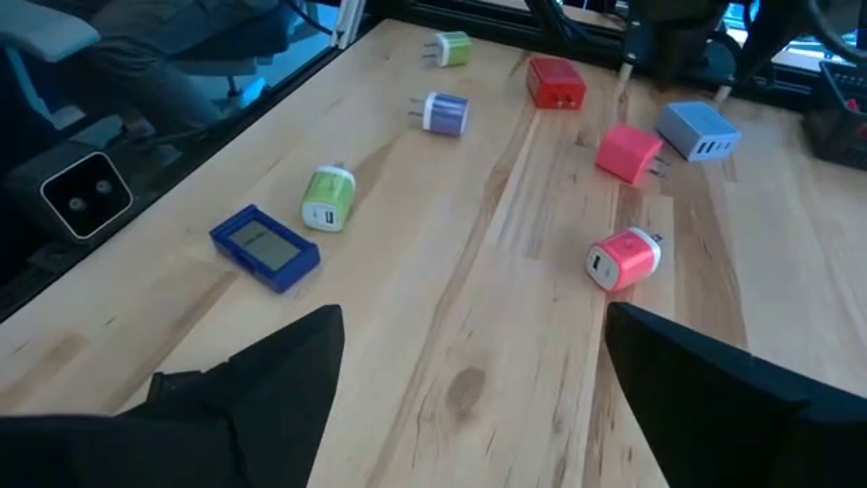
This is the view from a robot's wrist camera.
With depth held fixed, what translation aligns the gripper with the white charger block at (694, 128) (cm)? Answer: right 21.2 cm, up 1.4 cm
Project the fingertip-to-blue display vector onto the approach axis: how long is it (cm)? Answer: about 16.5 cm
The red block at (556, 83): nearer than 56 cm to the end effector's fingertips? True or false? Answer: true
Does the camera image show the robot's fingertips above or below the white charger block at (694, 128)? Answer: below
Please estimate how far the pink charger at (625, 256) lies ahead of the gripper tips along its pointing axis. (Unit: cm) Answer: about 15.7 cm
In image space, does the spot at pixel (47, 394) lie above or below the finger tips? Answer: below
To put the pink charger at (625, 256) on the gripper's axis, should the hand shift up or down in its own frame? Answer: down
